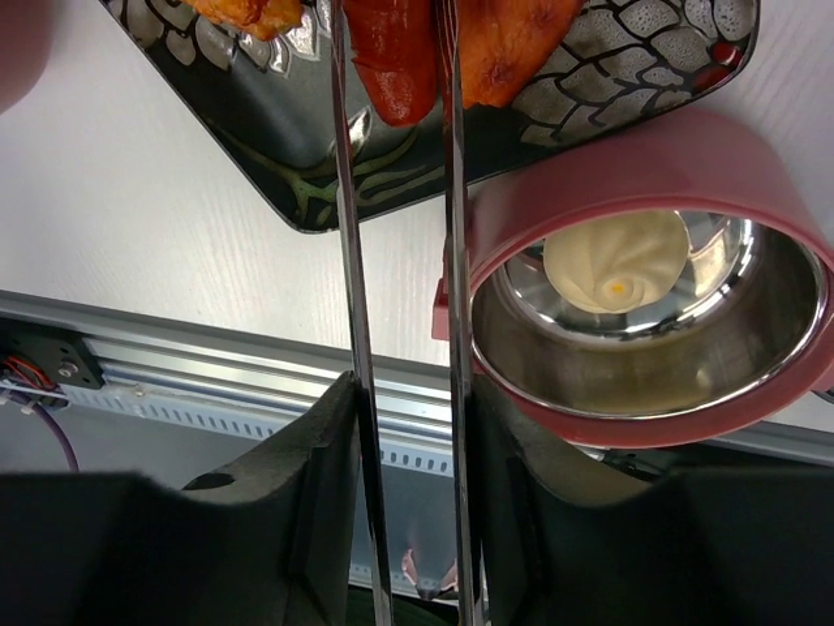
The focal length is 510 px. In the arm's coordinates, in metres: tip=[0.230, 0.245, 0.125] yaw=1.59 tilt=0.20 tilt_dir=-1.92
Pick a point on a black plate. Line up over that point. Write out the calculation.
Black plate: at (635, 59)
Spot straight below the gripper: (464, 183)
Gap right in the picture ≈ 0.055 m
Gap up in the picture ≈ 0.060 m
Picture right, in the arm's axes = (cos(yaw), sin(yaw)) = (cos(1.59), sin(1.59)) = (-0.019, 1.000)
Picture up, in the arm's axes = (-sin(yaw), cos(yaw)) = (-1.000, -0.019)
Move = gap right × picture right + gap up × picture up = 0.055 × (-0.019, 1.000) + 0.060 × (-1.000, -0.019) = (-0.061, 0.054) m
Target = tip + move = (0.230, 0.245) + (-0.061, 0.054) = (0.169, 0.299) m
Distance to move = √((-0.061)² + 0.054²) = 0.081 m
Lined up already (within 0.02 m)? 0.081 ≥ 0.02, so no
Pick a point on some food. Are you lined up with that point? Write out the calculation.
Food: at (392, 31)
Spot straight below the gripper: (464, 183)
Gap right in the picture ≈ -0.021 m
Gap up in the picture ≈ 0.071 m
Picture right, in the arm's axes = (cos(yaw), sin(yaw)) = (cos(1.59), sin(1.59)) = (-0.019, 1.000)
Picture up, in the arm's axes = (-sin(yaw), cos(yaw)) = (-1.000, -0.019)
Move = gap right × picture right + gap up × picture up = -0.021 × (-0.019, 1.000) + 0.071 × (-1.000, -0.019) = (-0.071, -0.022) m
Target = tip + move = (0.230, 0.245) + (-0.071, -0.022) = (0.159, 0.223) m
Distance to move = √((-0.071)² + (-0.022)²) = 0.074 m
Lined up (within 0.02 m)? 0.074 ≥ 0.02, so no
